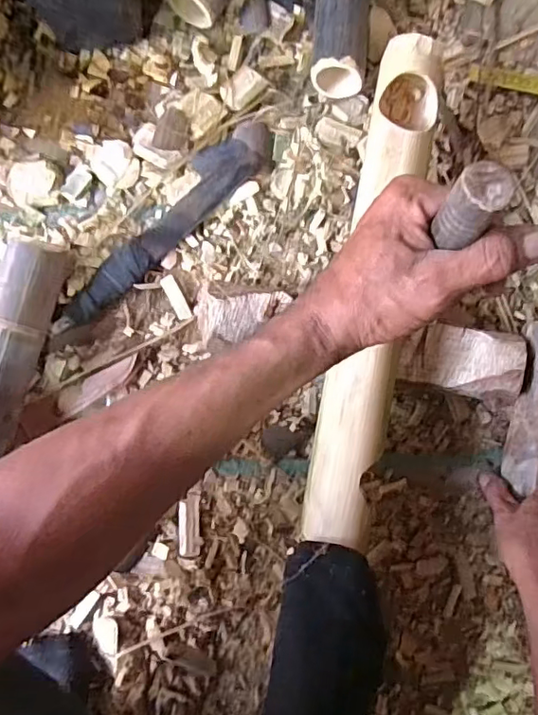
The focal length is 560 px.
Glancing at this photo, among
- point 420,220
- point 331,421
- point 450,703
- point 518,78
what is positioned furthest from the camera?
point 518,78

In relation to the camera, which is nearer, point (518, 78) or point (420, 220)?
point (420, 220)

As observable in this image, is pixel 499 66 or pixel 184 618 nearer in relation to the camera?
pixel 184 618

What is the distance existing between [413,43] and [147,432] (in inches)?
17.86

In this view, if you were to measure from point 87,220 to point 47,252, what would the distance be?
0.07 metres

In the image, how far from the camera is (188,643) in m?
0.56

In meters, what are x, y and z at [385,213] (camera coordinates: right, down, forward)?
(0.063, -0.077, 0.298)

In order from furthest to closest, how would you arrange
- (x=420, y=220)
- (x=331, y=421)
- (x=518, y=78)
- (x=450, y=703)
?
(x=518, y=78)
(x=450, y=703)
(x=331, y=421)
(x=420, y=220)

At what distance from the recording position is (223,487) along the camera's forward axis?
0.58 metres

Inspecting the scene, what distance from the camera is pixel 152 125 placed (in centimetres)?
62.7

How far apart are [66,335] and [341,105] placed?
1.267 feet

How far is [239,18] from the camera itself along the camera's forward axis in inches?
25.56

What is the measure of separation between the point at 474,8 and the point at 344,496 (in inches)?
22.68

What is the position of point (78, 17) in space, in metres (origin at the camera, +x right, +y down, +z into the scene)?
(-0.178, -0.322, 0.567)

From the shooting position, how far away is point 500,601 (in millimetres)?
570

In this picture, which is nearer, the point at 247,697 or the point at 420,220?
the point at 420,220

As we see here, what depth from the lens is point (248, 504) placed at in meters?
0.58

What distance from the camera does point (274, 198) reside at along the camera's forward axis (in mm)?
616

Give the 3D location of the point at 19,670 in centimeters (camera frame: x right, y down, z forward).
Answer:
(-16.5, 21.1, 38.9)

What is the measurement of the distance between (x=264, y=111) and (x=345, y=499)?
16.78 inches

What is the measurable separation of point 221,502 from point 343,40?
0.48 m

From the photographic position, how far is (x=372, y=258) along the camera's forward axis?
0.29m

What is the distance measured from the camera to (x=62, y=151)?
0.63 meters
